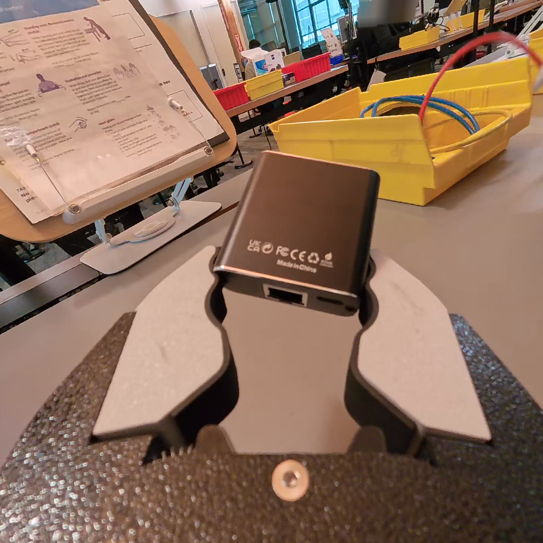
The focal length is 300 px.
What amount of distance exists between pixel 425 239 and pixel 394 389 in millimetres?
261

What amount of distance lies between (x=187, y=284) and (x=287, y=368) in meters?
0.136

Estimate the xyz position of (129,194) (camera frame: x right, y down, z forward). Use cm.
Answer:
(-17.9, -9.8, 39.9)

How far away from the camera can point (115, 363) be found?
0.076 m

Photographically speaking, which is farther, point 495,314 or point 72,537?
point 495,314

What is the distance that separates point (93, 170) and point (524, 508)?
1.507 feet

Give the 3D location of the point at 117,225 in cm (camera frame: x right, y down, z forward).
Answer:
(-94.2, -28.1, 193.7)

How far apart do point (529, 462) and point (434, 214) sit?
313 millimetres

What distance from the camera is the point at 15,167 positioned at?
0.363 m

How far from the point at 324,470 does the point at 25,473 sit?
0.053 metres

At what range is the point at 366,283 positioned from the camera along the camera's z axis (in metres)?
0.103

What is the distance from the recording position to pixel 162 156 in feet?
1.402

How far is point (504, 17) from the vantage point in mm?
2718

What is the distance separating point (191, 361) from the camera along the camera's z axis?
0.075m

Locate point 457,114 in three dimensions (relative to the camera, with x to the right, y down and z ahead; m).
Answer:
(0.259, -0.216, 0.399)

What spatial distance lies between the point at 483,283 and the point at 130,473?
0.251 metres

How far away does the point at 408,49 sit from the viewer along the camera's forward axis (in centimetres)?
262.3

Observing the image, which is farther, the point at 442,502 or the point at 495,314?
the point at 495,314

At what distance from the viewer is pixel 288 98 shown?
6.947 feet

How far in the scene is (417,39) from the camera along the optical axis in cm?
267.2
